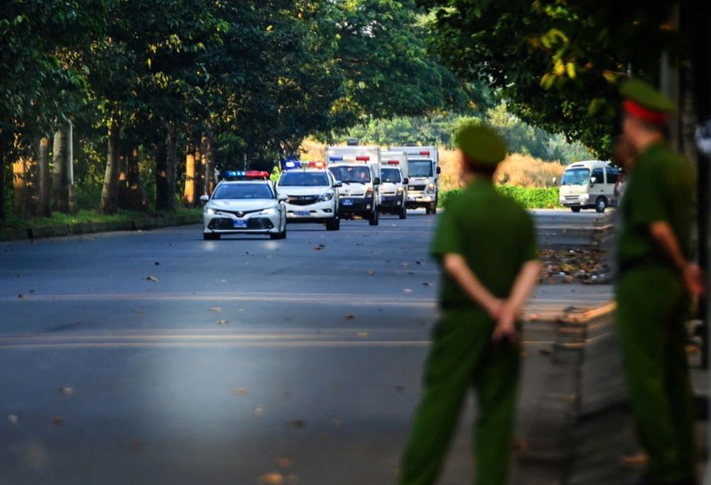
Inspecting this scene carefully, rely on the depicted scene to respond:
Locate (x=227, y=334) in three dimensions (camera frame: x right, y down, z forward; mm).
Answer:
(-1163, 831, 28553)

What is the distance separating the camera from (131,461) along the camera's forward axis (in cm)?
1605

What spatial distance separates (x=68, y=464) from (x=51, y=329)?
44.4 feet

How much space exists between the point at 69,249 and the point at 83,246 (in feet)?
9.01

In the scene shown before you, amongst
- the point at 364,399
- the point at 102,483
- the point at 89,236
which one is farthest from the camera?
the point at 89,236

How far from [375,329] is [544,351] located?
413cm

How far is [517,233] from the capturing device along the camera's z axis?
39.4ft

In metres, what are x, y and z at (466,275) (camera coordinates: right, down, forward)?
(0.42, 0.12, 11.76)

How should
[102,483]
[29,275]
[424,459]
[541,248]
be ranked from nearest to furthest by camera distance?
[424,459], [102,483], [29,275], [541,248]

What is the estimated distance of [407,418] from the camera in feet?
62.7

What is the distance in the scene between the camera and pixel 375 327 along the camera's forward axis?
30.2 meters

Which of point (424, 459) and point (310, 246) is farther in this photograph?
point (310, 246)

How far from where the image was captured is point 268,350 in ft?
85.5

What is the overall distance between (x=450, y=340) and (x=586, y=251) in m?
51.1

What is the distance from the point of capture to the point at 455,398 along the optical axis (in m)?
11.9

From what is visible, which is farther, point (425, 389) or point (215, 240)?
point (215, 240)

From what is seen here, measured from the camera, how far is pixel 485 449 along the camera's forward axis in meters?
12.0

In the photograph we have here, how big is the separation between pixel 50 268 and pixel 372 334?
20405 mm

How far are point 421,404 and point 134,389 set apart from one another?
9531 millimetres

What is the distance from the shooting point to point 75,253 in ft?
192

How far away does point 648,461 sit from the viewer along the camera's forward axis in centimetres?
1295

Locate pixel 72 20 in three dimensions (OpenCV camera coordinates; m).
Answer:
(-6.36, -5.01, 70.98)

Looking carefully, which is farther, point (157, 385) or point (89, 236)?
point (89, 236)
